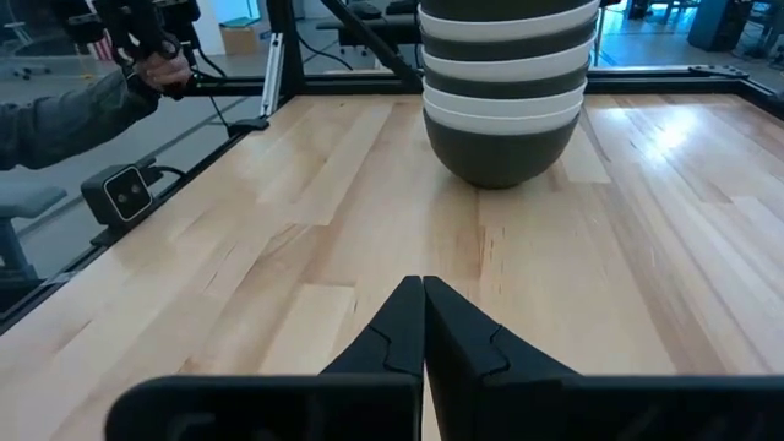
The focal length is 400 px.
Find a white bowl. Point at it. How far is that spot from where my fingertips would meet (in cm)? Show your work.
Where the fingertips would meet: pixel (428, 291), depth ≈ 10.9 cm
White bowl: pixel (458, 31), depth ≈ 30.5 cm
Ahead = object depth - fingertip depth = 30.5 - 10.9 = 19.6 cm
Right of the fingertips ≈ 4.3 cm
Down from the fingertips ≈ -16.7 cm
Total distance = sqrt(ahead^2 + right^2 + down^2) = sqrt(19.6^2 + 4.3^2 + (-16.7)^2) = 26.1 cm
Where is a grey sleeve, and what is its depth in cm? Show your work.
Position in the image: (55, 128)
Edges: (66, 93), (83, 151)
Apparent size = sqrt((83 - 66)^2 + (151 - 93)^2) = 60 px
Actual size ≈ 9.5 cm
Distance = focal length * actual size / apparent size = 400 * 9.5 / 60 = 63.3 cm
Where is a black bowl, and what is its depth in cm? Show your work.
Position in the image: (494, 161)
Edges: (432, 149), (560, 154)
Apparent size = sqrt((560 - 432)^2 + (154 - 149)^2) = 128 px
Actual size ≈ 11.8 cm
Distance = focal length * actual size / apparent size = 400 * 11.8 / 128 = 36.9 cm
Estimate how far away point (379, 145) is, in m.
0.526
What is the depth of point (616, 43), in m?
4.558
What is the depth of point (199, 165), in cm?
50.2
